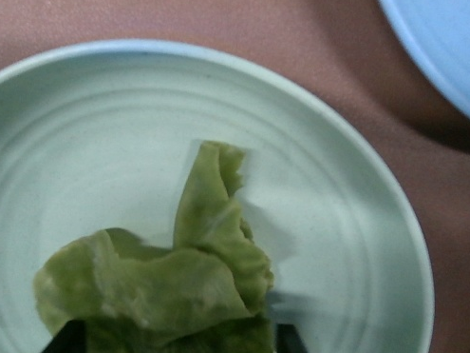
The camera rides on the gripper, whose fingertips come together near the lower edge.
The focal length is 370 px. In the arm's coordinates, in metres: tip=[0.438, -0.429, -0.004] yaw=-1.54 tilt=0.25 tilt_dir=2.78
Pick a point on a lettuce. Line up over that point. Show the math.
Lettuce: pixel (174, 326)
Where the gripper would land: (181, 345)
Error right in the image ≈ 0.003 m
Error up in the image ≈ 0.029 m
Image right, in the arm's axes = (cos(yaw), sin(yaw)) = (cos(-1.54), sin(-1.54)) = (0.031, -1.000)
Image up, in the arm's axes = (-sin(yaw), cos(yaw)) = (1.000, 0.031)
Move = error right × image right + error up × image up = 0.003 × (0.031, -1.000) + 0.029 × (1.000, 0.031) = (0.029, -0.002) m
Goal = tip + move = (0.438, -0.429) + (0.029, -0.002) = (0.467, -0.431) m
Length of the move = √(0.029² + (-0.002)²) = 0.029 m
Lined up before the move (within 0.02 m)? 0.029 ≥ 0.02, so no
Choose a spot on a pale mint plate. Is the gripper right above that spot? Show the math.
Pale mint plate: pixel (12, 164)
Where the gripper would land: (181, 345)
Error right in the image ≈ -0.056 m
Error up in the image ≈ 0.085 m
Image right, in the arm's axes = (cos(yaw), sin(yaw)) = (cos(-1.54), sin(-1.54)) = (0.031, -1.000)
Image up, in the arm's axes = (-sin(yaw), cos(yaw)) = (1.000, 0.031)
Move = error right × image right + error up × image up = -0.056 × (0.031, -1.000) + 0.085 × (1.000, 0.031) = (0.083, 0.059) m
Goal = tip + move = (0.438, -0.429) + (0.083, 0.059) = (0.521, -0.370) m
Length of the move = √(0.083² + 0.059²) = 0.102 m
Lined up (within 0.02 m)? 0.102 ≥ 0.02, so no
